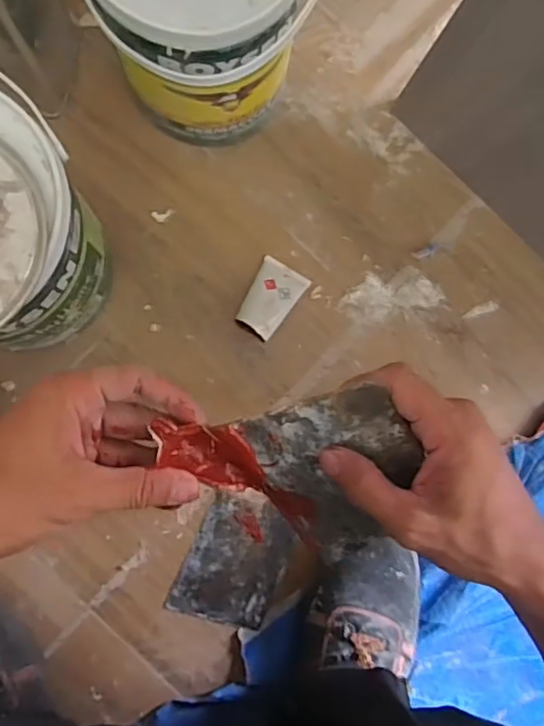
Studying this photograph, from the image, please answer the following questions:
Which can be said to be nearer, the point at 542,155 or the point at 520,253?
the point at 542,155

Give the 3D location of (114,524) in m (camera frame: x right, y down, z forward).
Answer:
(-0.152, 0.156, 0.608)

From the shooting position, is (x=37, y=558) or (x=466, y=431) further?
(x=37, y=558)

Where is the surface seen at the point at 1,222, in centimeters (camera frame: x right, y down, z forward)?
(-17.1, -8.9, 39.5)

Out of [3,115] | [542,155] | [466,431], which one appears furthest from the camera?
[542,155]

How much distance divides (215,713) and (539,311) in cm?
51.3

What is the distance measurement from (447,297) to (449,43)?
0.791ft

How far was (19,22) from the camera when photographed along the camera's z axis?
490 mm

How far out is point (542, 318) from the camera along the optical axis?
645 millimetres

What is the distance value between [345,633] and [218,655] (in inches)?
5.36

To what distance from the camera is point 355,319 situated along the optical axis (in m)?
0.63

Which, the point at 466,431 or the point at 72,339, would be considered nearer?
the point at 466,431

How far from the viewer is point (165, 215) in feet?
2.03

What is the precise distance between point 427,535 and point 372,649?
0.29 metres

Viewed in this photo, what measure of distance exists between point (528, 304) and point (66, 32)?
54.6cm

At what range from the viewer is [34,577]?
0.60m

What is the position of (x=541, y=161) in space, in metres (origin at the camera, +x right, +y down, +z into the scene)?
(0.255, -0.190, 0.570)

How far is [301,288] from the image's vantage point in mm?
620

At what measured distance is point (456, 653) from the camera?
0.63m

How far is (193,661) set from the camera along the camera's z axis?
23.74 inches

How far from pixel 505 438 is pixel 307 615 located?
10.56 inches

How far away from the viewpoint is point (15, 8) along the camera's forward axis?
0.47 meters

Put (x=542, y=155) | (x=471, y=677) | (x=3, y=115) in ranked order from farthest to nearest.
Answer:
(x=471, y=677)
(x=542, y=155)
(x=3, y=115)
